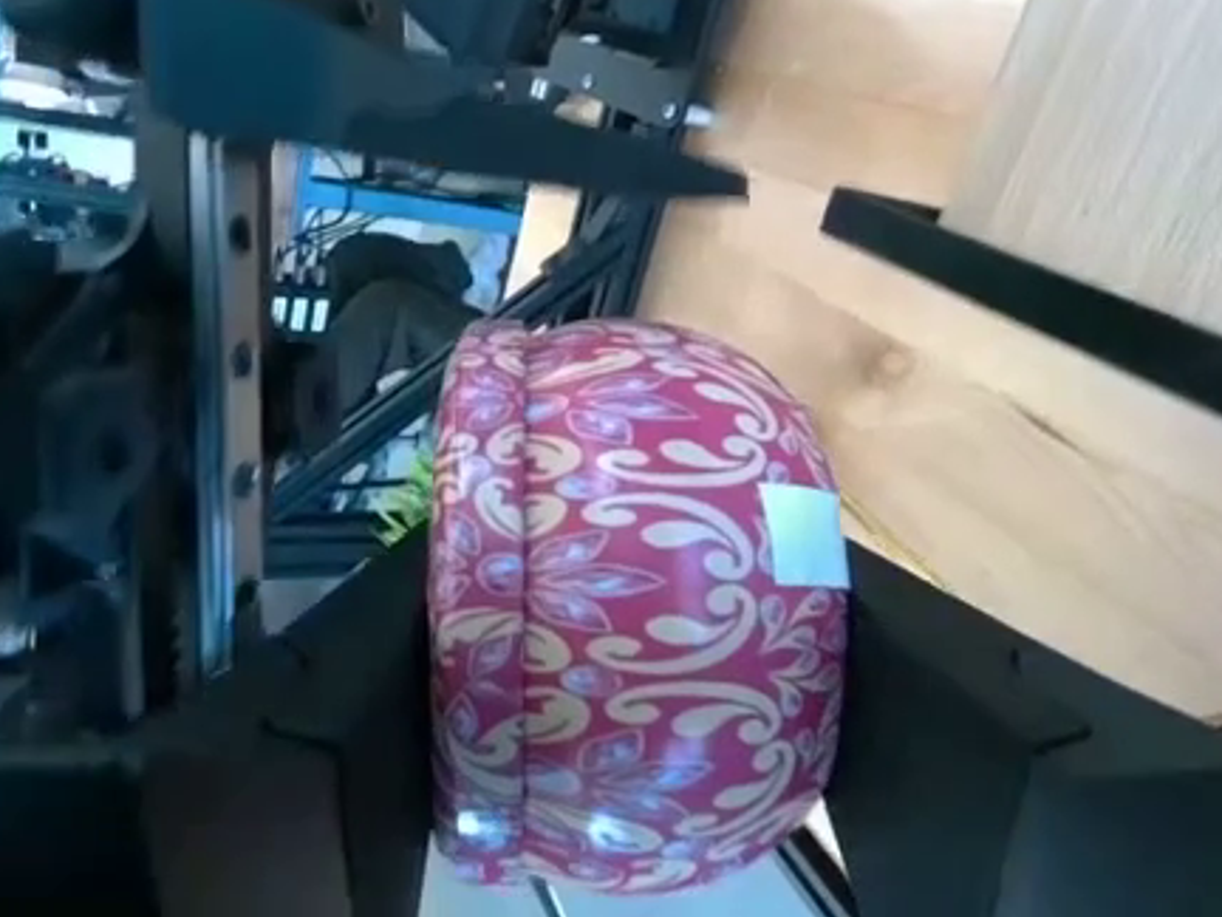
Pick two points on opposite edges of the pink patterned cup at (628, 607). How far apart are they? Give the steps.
True span ≈ 3.7 cm
Endpoints: (431, 607), (847, 607)
Apparent span = 847 - 431 = 416 px
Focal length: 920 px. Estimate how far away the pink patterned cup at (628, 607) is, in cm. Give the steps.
Depth = focal length · true span / apparent span = 920 · 3.7 / 416 = 8.2 cm
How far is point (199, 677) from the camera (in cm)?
15.3
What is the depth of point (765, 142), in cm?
49.4
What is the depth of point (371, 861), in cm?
6.8
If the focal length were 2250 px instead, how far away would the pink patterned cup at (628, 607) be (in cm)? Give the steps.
Depth = focal length · true span / apparent span = 2250 · 3.7 / 416 = 20.0 cm
